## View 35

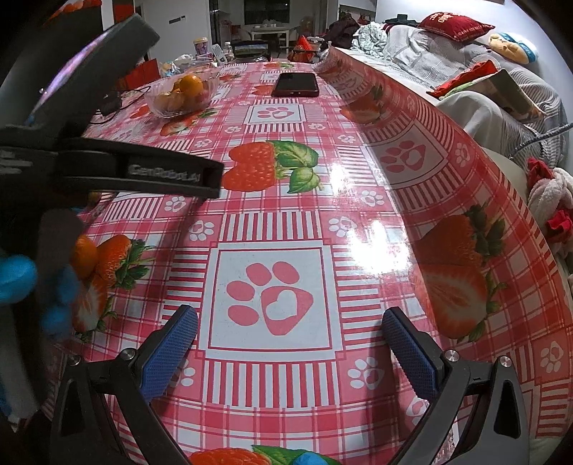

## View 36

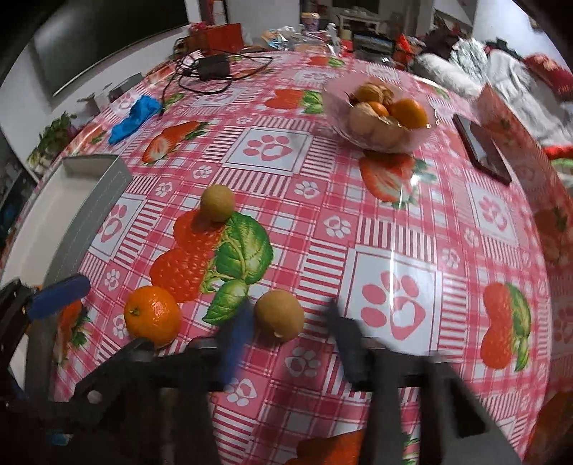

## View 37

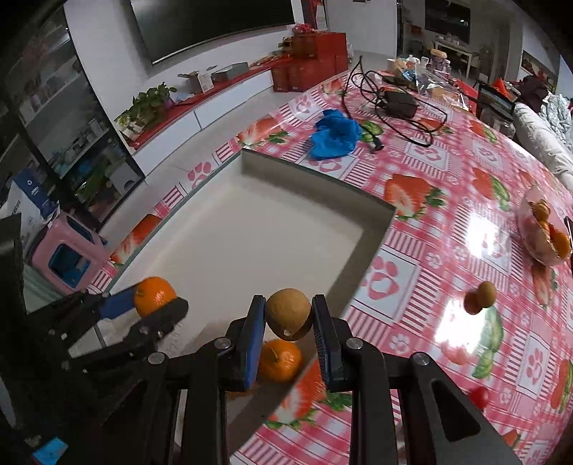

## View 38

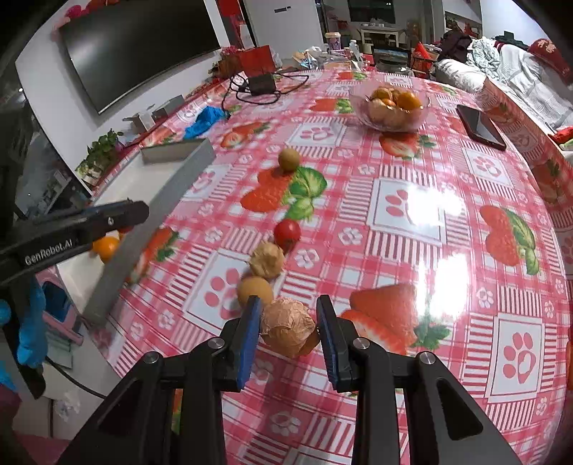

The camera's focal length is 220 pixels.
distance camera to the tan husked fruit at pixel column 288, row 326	9.5 cm
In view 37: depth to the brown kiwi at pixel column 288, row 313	10.2 cm
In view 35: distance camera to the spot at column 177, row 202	16.0 cm
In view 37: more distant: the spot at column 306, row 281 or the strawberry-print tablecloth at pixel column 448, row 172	the strawberry-print tablecloth at pixel column 448, row 172
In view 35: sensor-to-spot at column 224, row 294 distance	11.9 cm
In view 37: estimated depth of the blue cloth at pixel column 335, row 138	30.1 cm
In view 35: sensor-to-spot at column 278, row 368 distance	9.6 cm
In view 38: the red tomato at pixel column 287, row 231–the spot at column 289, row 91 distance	43.5 cm
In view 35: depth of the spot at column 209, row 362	9.6 cm
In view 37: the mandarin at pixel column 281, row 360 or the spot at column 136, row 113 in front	the mandarin at pixel column 281, row 360
